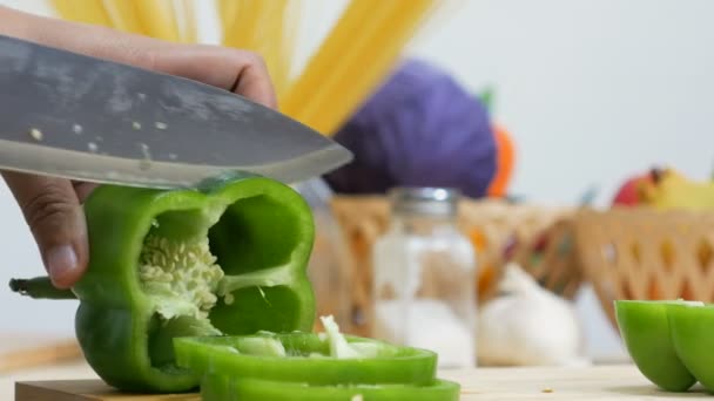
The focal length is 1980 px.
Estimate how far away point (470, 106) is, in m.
1.194
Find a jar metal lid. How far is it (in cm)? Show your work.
Pixel: (425, 201)
Endpoints: (390, 198), (458, 201)
Span in pixels = √((458 − 390)² + (201 − 198)²) = 68 px
True span ≈ 3.8 cm
Distance from the camera = focal length × true span / span in pixels = 1980 × 3.8 / 68 = 110.6 cm
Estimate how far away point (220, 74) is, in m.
0.844
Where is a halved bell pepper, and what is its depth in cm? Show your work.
Pixel: (188, 273)
Endpoints: (75, 323), (312, 222)
Span in pixels = √((312 − 75)² + (323 − 222)²) = 258 px
True span ≈ 10.2 cm
Distance from the camera = focal length × true span / span in pixels = 1980 × 10.2 / 258 = 78.3 cm
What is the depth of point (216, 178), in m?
0.786
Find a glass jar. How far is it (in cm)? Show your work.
Pixel: (426, 277)
Endpoints: (415, 188), (440, 366)
Span in pixels = √((440 − 415)² + (366 − 188)²) = 180 px
True span ≈ 10.3 cm
Distance from the camera = focal length × true span / span in pixels = 1980 × 10.3 / 180 = 113.3 cm
